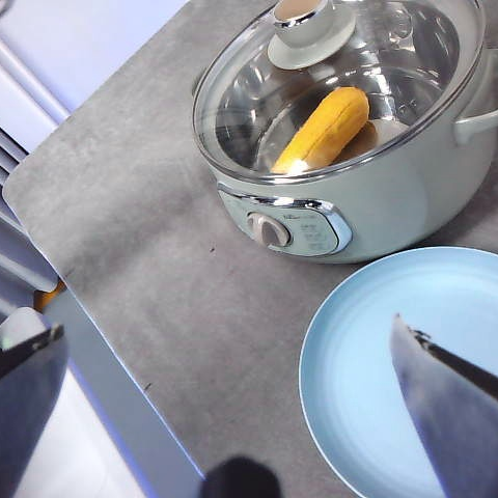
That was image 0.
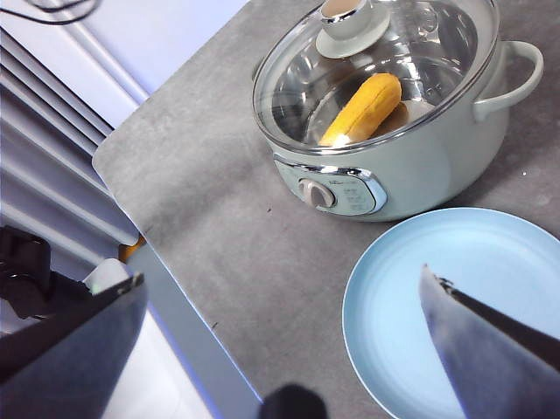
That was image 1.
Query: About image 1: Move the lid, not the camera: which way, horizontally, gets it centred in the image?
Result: left
